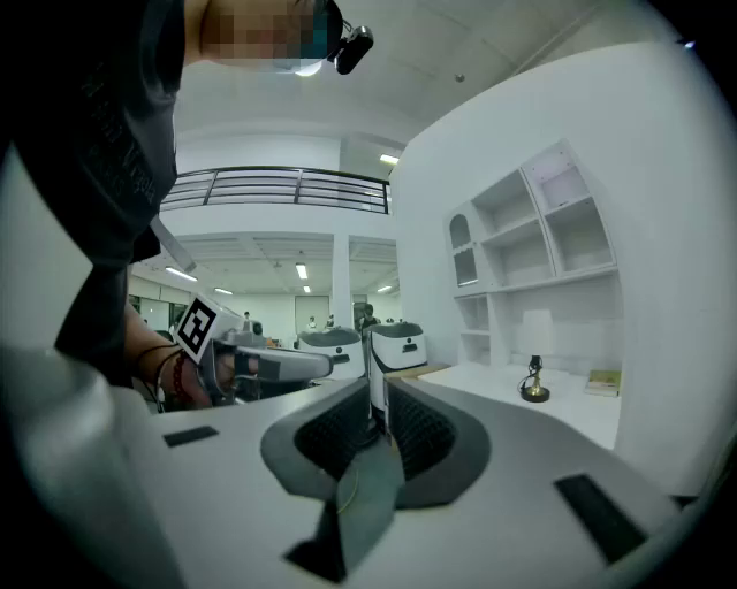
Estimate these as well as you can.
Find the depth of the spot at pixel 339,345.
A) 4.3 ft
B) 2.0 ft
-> A)
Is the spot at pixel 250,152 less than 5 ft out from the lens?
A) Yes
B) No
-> B)
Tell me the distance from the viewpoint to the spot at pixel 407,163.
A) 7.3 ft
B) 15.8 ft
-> A)
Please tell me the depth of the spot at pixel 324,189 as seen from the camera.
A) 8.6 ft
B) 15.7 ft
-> A)
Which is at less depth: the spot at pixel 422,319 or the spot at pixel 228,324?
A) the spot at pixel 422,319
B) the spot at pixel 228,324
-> B)
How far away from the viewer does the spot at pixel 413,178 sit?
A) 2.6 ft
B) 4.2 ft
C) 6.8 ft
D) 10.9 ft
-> C)
